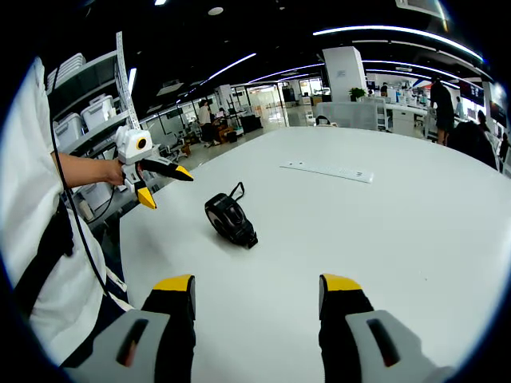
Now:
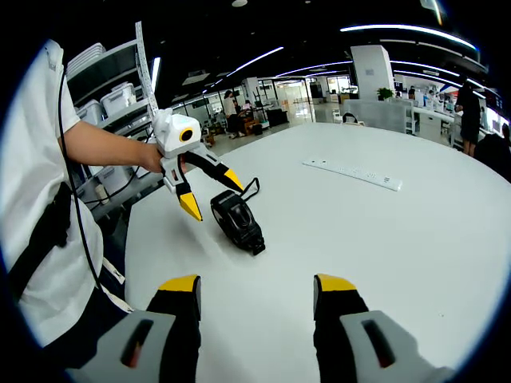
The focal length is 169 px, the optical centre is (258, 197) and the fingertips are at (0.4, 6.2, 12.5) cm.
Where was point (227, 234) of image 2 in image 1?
[221, 233]
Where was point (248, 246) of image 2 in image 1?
[243, 241]
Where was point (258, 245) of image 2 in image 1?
[252, 239]
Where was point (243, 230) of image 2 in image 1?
[237, 227]
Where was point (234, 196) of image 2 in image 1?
[226, 198]
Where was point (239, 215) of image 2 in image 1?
[234, 214]
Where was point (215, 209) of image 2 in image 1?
[210, 211]
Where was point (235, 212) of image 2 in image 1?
[230, 211]
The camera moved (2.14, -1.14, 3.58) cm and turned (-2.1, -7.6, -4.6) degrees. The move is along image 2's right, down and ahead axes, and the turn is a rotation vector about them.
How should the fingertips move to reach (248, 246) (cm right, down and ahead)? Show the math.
In image 1: (243, 241)
Lens distortion: small
With the camera's turn undone = (243, 241) rotated by (2.1, 7.6, 4.6) degrees = (262, 234)
Shift in x = 262 − 248 = 14 px
Pixels from centre = 262 − 258 = 4 px
Depth = (focal length × move right − pixels from centre × move ahead) / shift = (169 × 2.14 − 4 × 3.58) / 14 = (361.66 − 14.32) / 14 = 347.34 / 14 = 24.8 cm
Right of the camera ≈ -1.5 cm
Down from the camera ≈ 7.6 cm
Offset = (right, down, depth) − fingertips = (-1.5, 7.6, 24.8) − (0.4, 6.2, 12.5) = (-1.9, 1.4, 12.3) cm
Between the fingers? no
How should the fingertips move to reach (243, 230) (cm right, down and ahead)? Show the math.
In image 1: (237, 227)
Lens distortion: small
With the camera's turn undone = (237, 227) rotated by (2.1, 7.6, 4.6) degrees = (258, 220)
Shift in x = 258 − 243 = 15 px
Pixels from centre = 258 − 258 = 0 px
Depth = (focal length × move right − pixels from centre × move ahead) / shift = (169 × 2.14 − 0 × 3.58) / 15 = (361.66 − 0) / 15 = 361.66 / 15 = 24.1 cm
Right of the camera ≈ -2.2 cm
Down from the camera ≈ 4.9 cm
Offset = (right, down, depth) − fingertips = (-2.2, 4.9, 24.1) − (0.4, 6.2, 12.5) = (-2.6, -1.3, 11.6) cm
Between the fingers? no
